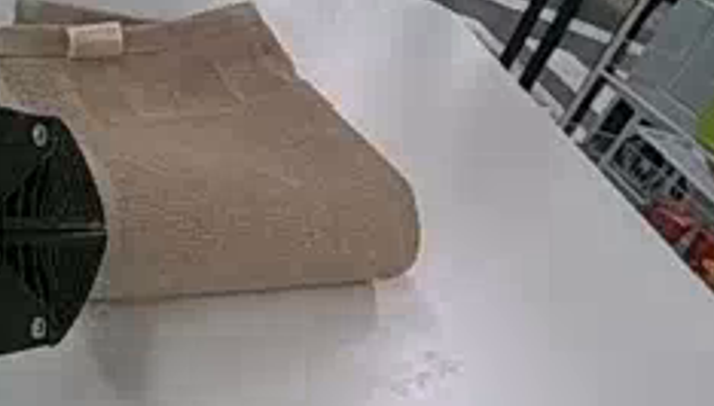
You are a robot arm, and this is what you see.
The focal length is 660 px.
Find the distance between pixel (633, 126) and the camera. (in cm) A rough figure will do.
The depth is 212 cm.
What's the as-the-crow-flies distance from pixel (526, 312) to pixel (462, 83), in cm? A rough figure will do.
Looks like 37 cm.
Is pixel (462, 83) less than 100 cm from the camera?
yes
